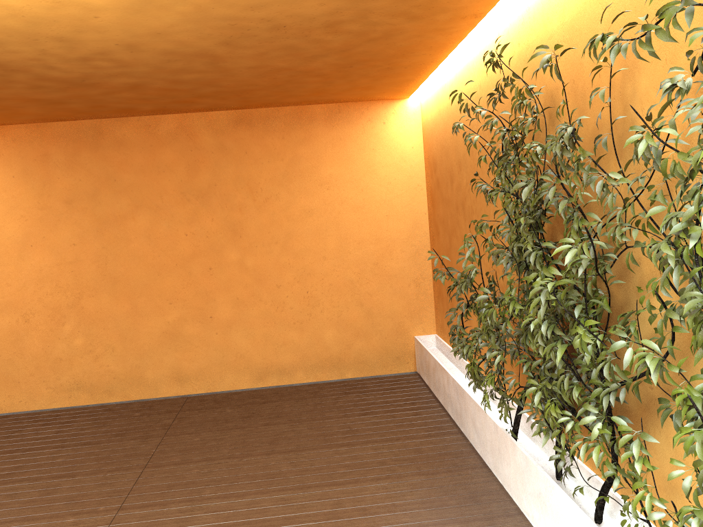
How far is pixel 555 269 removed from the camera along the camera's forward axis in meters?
2.46

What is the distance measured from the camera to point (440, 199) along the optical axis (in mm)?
6044

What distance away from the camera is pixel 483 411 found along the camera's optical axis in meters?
4.22

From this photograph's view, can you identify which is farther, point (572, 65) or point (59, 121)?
point (59, 121)

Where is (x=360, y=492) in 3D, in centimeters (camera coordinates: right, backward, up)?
(6, -398, -150)

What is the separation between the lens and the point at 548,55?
241cm

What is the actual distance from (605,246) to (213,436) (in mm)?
3976

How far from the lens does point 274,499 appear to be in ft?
13.1

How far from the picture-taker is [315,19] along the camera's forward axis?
11.9 feet

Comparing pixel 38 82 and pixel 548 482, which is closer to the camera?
pixel 548 482

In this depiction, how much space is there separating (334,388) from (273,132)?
110 inches

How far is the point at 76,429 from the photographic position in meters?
5.70

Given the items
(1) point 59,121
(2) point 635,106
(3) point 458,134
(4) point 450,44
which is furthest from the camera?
(1) point 59,121

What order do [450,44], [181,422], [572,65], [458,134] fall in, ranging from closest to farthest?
1. [572,65]
2. [450,44]
3. [458,134]
4. [181,422]

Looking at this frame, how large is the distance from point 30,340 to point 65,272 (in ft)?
2.69

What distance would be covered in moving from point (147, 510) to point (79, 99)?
3.50 m

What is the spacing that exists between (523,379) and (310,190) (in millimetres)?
3329

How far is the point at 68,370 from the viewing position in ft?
21.3

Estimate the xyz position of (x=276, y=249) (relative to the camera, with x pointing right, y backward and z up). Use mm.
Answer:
(-812, -6577, 152)

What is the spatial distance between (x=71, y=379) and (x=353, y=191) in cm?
364

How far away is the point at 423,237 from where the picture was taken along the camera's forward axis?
6.70 meters

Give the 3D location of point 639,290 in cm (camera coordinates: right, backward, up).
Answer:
(102, -216, -10)
